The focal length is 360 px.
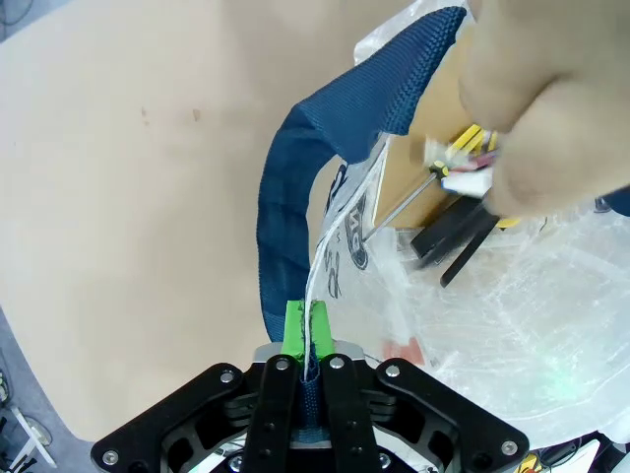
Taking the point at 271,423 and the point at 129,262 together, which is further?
the point at 129,262

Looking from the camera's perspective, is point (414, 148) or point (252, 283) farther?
point (252, 283)

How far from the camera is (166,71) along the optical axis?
311 mm

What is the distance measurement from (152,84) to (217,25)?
89 mm

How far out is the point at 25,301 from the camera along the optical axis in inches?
14.14

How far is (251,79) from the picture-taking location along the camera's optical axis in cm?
32.2

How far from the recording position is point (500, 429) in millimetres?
78

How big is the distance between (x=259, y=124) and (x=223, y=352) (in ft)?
0.842

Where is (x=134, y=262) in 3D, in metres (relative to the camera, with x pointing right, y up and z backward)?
(-0.199, -0.023, -0.359)

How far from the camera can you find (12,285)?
1.157 feet

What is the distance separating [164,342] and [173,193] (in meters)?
0.177

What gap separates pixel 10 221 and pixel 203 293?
0.911ft

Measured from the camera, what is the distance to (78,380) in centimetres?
39.4

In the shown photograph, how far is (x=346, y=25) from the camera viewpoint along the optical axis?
12.33 inches

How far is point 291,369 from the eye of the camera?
0.345 ft

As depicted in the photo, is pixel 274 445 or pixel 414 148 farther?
pixel 414 148

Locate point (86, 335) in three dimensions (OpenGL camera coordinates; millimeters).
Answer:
(-290, -119, -378)

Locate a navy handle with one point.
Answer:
(284, 206)
